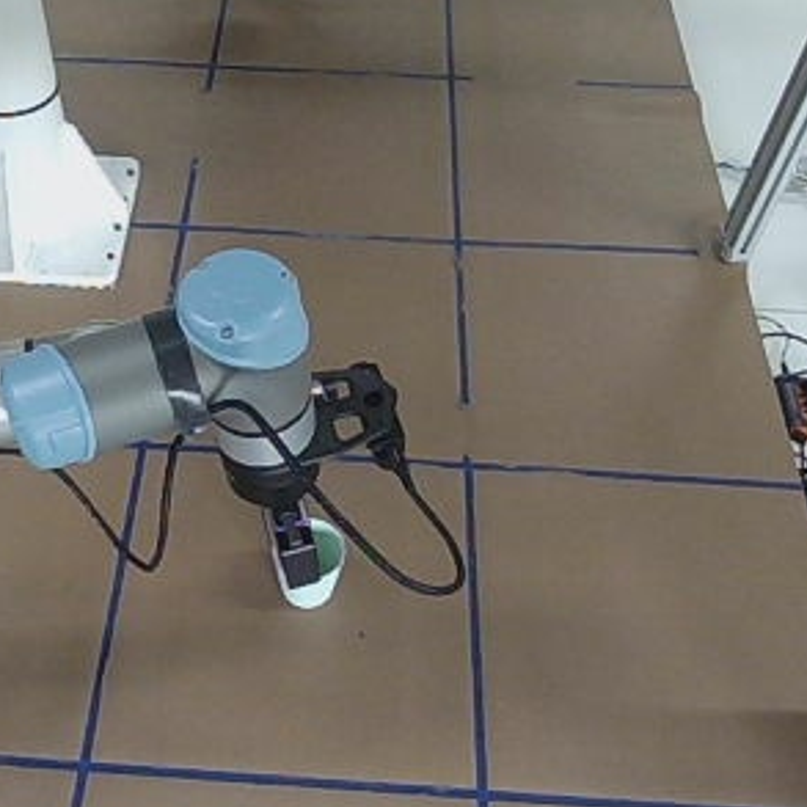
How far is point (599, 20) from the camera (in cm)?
180.4
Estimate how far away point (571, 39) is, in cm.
177.6
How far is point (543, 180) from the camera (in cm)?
155.4
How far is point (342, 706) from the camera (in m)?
1.060
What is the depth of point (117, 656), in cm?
109.1
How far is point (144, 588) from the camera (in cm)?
114.2
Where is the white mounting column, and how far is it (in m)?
(23, 196), 1.360 m
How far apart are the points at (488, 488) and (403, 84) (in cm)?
82.2
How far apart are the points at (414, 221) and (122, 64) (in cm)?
60.4
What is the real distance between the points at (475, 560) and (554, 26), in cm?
112.8
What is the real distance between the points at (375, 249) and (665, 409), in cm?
45.7
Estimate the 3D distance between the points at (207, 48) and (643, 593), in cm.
118.4
